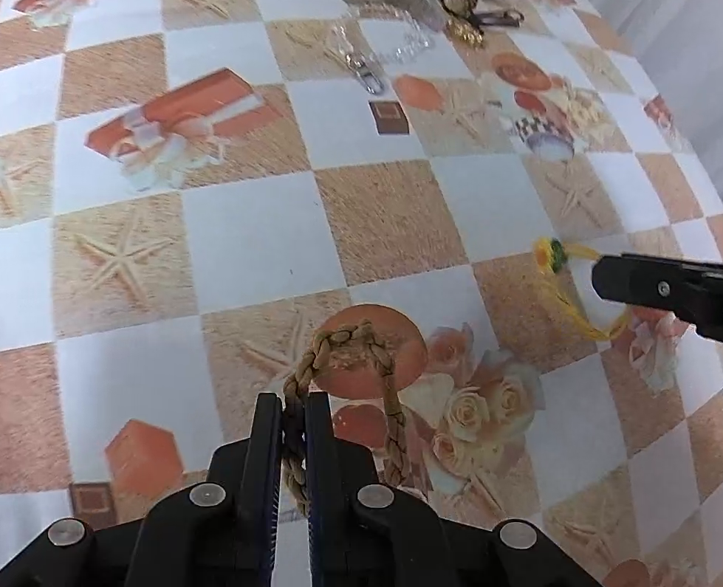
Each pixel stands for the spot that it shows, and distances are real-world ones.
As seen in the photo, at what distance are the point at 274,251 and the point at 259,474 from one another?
131mm

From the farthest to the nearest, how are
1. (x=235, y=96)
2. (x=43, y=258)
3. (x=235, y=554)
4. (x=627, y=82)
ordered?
(x=627, y=82) → (x=235, y=96) → (x=43, y=258) → (x=235, y=554)

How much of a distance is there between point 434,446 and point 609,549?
0.127 meters

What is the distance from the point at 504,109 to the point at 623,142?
0.119 meters

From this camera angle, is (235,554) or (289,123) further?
(289,123)

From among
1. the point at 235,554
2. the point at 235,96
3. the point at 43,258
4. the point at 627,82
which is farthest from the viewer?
the point at 627,82

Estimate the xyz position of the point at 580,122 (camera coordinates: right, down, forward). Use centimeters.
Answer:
(16.8, -12.5, 29.7)

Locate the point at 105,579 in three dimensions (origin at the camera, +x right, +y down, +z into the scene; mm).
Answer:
(-42, 50, 58)

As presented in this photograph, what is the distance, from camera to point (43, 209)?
7.06 inches

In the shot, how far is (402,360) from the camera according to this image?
19.8cm

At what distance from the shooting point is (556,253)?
0.775 ft

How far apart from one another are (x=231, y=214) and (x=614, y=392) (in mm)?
224

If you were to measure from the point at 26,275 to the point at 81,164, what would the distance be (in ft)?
0.211

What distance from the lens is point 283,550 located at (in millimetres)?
158

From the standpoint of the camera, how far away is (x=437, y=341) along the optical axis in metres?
0.206

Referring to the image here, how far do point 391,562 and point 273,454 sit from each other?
0.123ft

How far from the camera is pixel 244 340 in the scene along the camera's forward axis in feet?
0.603

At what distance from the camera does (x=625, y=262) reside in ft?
0.535

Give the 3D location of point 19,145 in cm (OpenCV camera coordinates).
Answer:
(-18.2, -8.2, 18.6)

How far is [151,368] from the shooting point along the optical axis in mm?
170

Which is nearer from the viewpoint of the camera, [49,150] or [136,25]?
[49,150]

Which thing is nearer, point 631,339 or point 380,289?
point 380,289

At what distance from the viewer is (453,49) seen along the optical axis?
28.8 cm
